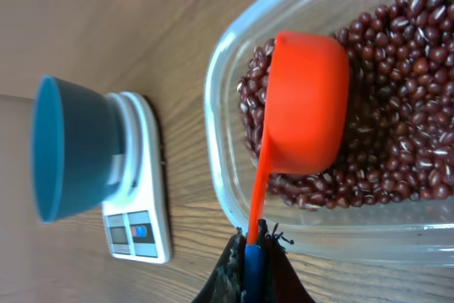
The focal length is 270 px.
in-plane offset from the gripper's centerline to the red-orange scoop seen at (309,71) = Right: 1.7 centimetres, then up: 5.6 centimetres.
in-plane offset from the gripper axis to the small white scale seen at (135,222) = Left: 15.7 centimetres, then down: 14.9 centimetres.
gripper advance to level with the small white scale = 19.5 centimetres.
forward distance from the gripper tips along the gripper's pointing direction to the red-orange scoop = 3.0 centimetres.
